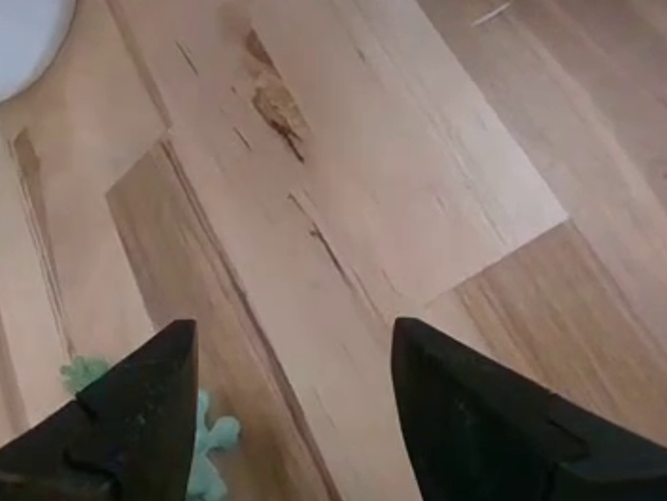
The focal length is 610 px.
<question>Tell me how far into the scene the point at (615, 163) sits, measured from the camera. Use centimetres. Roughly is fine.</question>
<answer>14</answer>
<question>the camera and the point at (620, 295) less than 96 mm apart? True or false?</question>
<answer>False</answer>
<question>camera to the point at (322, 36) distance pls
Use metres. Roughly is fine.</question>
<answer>0.18</answer>
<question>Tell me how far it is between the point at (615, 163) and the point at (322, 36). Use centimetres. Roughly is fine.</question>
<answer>9</answer>
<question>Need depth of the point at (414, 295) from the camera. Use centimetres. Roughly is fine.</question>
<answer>16</answer>
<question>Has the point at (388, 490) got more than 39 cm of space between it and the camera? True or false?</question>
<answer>False</answer>
